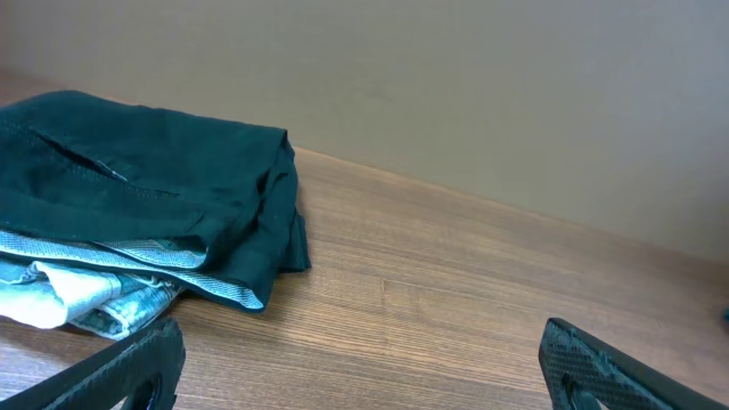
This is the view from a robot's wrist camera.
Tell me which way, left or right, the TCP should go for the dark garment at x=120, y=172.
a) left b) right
a) left
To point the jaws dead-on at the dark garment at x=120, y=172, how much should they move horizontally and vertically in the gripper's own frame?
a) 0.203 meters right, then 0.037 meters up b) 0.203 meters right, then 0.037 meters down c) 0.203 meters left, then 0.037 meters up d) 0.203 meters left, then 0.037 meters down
d) 0.203 meters left, then 0.037 meters down
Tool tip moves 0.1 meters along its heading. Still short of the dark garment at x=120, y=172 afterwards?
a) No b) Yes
b) Yes
